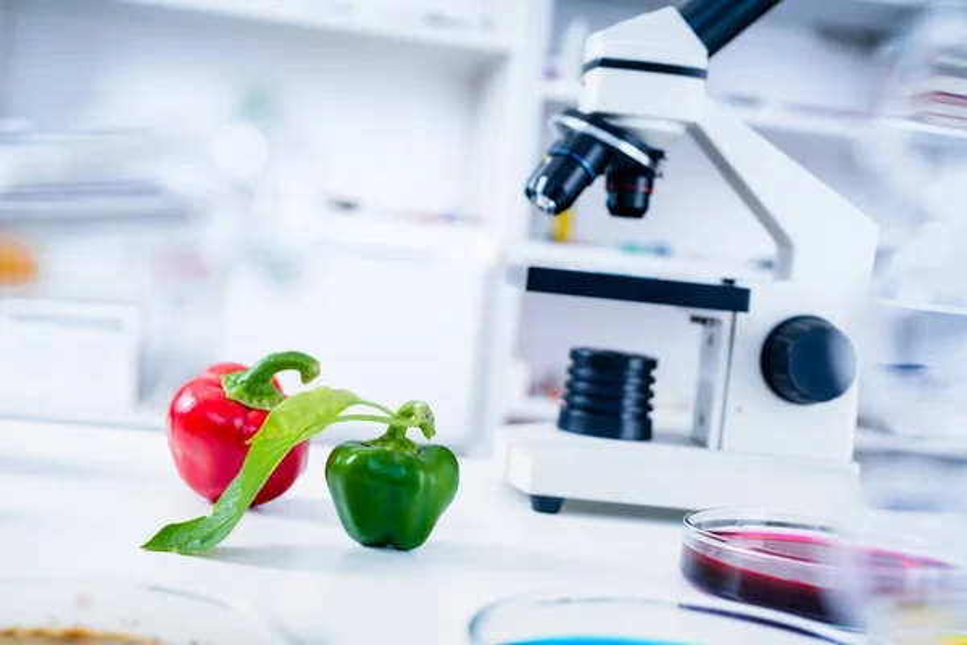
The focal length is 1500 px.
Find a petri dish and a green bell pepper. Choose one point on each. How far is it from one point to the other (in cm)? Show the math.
Petri dish: pixel (796, 565), depth ≈ 55.3 cm
Green bell pepper: pixel (392, 484), depth ≈ 58.4 cm
Difference across the image ≈ 15.3 cm
Depth difference = 58.4 − 55.3 = 3.1 cm
Total distance = √(difference across the image² + depth difference²) = √(15.3² + 3.1²) = 15.6 cm
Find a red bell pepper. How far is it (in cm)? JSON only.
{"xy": [232, 423], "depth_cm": 63.2}
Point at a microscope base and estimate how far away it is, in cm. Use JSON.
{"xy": [664, 473], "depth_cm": 70.7}
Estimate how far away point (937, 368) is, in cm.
49.4
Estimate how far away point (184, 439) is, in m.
0.635
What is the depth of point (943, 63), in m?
0.520
